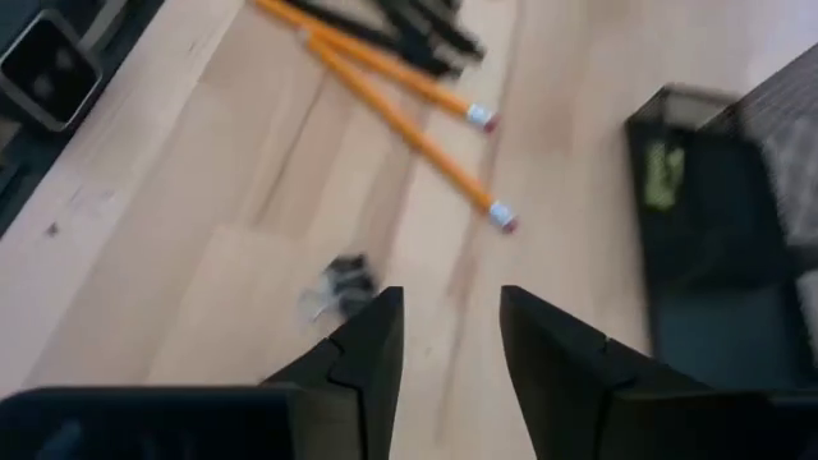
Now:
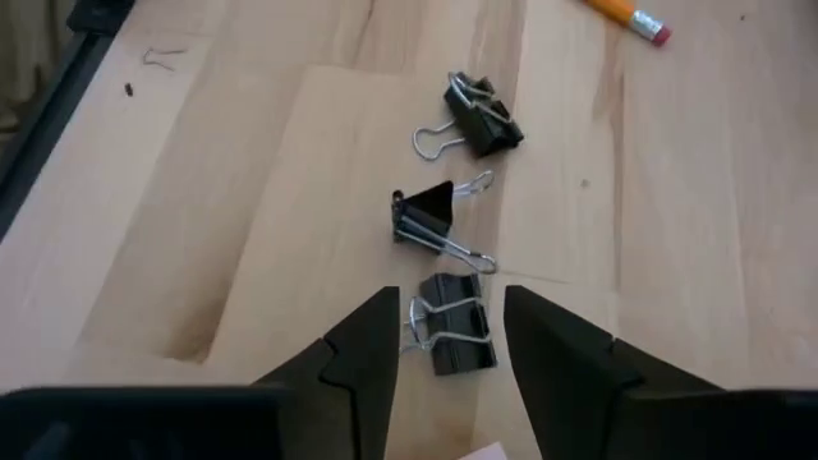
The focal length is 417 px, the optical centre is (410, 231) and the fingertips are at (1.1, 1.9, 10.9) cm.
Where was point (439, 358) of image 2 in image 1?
out of view
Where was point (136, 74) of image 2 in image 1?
[61, 215]
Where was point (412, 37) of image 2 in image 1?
[310, 208]
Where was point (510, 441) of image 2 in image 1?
out of view
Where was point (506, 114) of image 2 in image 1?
[375, 288]
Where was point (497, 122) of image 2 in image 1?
[366, 296]
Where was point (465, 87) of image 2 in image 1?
[343, 267]
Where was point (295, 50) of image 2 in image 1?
[209, 208]
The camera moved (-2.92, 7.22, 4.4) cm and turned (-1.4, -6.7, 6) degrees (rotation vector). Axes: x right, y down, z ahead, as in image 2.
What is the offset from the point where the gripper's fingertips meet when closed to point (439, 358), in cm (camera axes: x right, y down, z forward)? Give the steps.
Match in image 1: out of view, so can't triangulate
Depth by eye ~ 14.2 cm
Right of the camera = (x - centre x) * depth / focal length = (439 - 410) * 14.2 / 417 = 1.0 cm
Down from the camera = (y - centre y) * depth / focal length = (358 - 231) * 14.2 / 417 = 4.3 cm
From the fingertips = (right, down, depth) - fingertips = (1.0, 4.3, 14.2) - (1.1, 1.9, 10.9) = (-0.1, 2.4, 3.3) cm
Between the fingers? no
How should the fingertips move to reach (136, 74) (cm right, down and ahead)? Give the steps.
Match in image 1: (61, 215)
Lens distortion: small
Corrected for the turn = (61, 215) rotated by (1.4, 6.7, -6) degrees = (136, 238)
Shift in y = 238 - 74 = 164 px
Pixels from centre = 238 - 231 = 7 px
Depth = (focal length * move down - pixels from centre * move ahead) / shift = (417 * 7.22 - 7 * 4.4) / 164 = (3010.74 - 30.8) / 164 = 2979.94 / 164 = 18.2 cm
Right of the camera = (x - centre x) * depth / focal length = (136 - 410) * 18.2 / 417 = -12.0 cm
Down from the camera = (y - centre y) * depth / focal length = (74 - 231) * 18.2 / 417 = -6.9 cm
From the fingertips = (right, down, depth) - fingertips = (-12.0, -6.9, 18.2) - (1.1, 1.9, 10.9) = (-13.1, -8.8, 7.3) cm
Between the fingers? no
